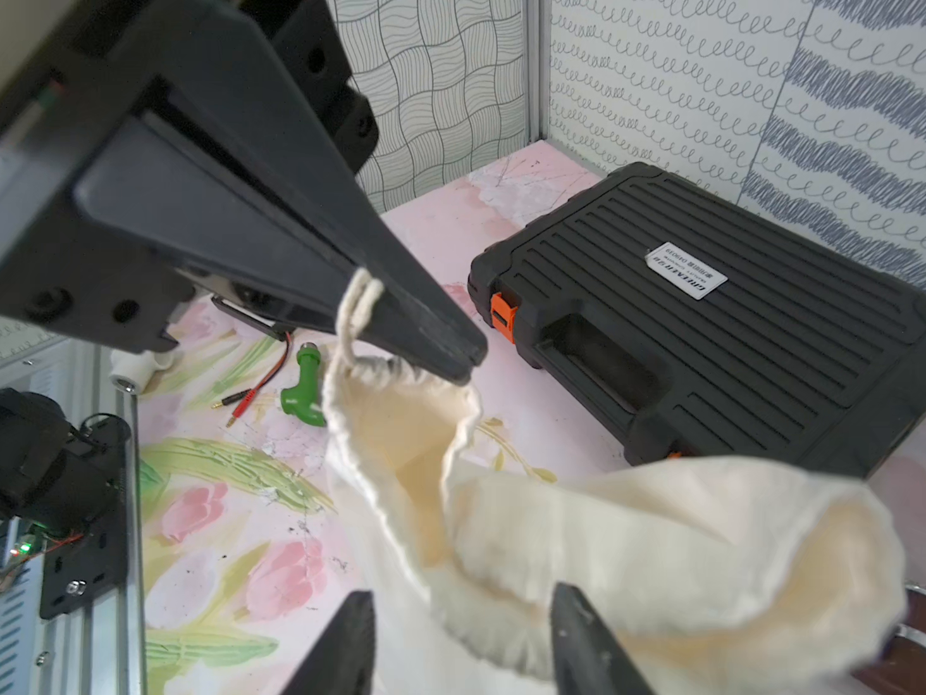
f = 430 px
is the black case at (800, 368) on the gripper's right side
yes
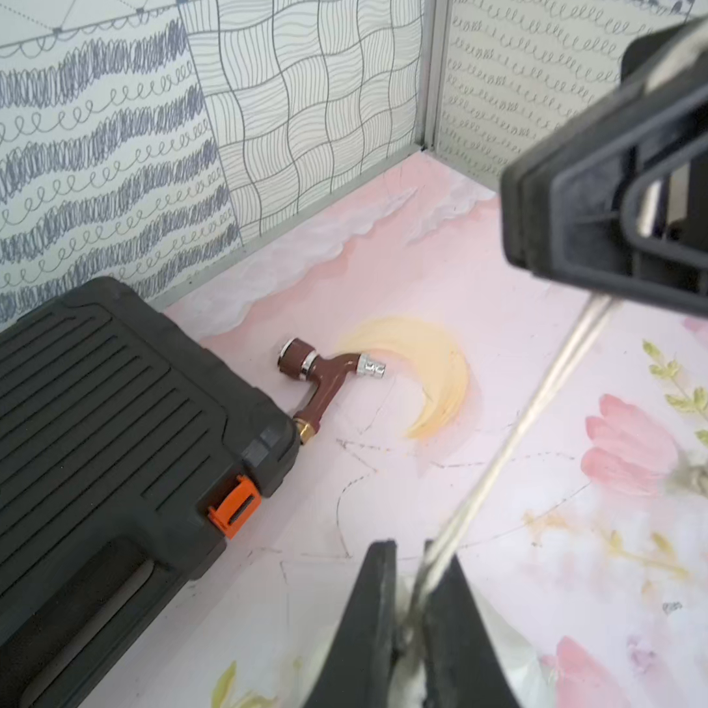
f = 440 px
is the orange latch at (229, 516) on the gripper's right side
no
